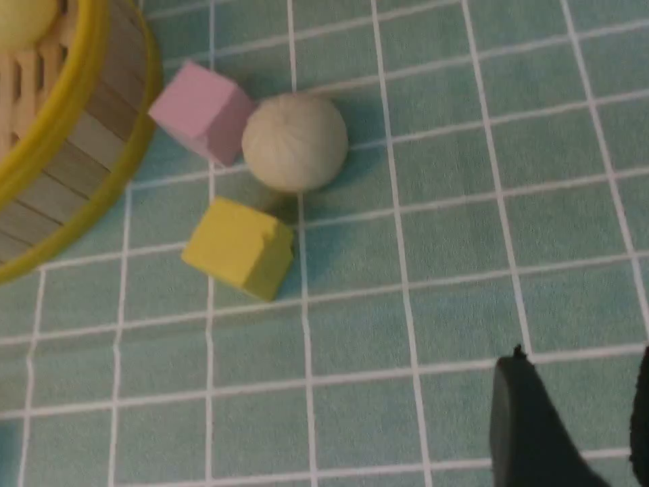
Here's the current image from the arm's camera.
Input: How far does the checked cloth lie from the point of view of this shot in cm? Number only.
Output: 27.7
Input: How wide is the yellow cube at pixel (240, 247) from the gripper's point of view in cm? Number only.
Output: 4.7
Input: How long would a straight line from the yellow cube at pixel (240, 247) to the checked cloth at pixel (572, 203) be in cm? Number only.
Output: 15.1
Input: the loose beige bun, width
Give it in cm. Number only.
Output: 5.1
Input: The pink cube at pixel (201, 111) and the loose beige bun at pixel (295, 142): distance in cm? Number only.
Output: 5.7
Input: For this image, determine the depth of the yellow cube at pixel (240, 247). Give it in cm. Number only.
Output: 27.2
